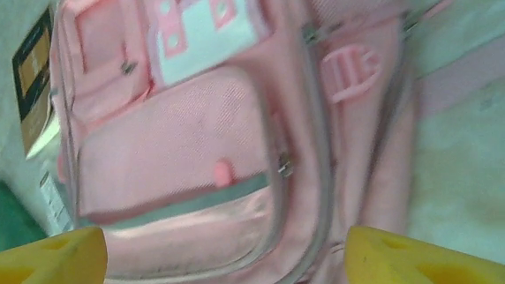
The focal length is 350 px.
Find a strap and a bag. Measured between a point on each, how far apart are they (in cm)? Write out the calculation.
Strap: pixel (444, 87), depth ~ 23.0 cm
Bag: pixel (232, 76), depth ~ 25.6 cm
Gap in the image plane ~ 14.1 cm
Depth gap = 25.6 - 23.0 = 2.6 cm
Total distance = sqrt(gap in the image plane**2 + depth gap**2) = sqrt(14.1**2 + 2.6**2) = 14.3 cm
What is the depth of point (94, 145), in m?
0.343
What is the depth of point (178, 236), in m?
0.259
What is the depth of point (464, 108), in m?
0.220
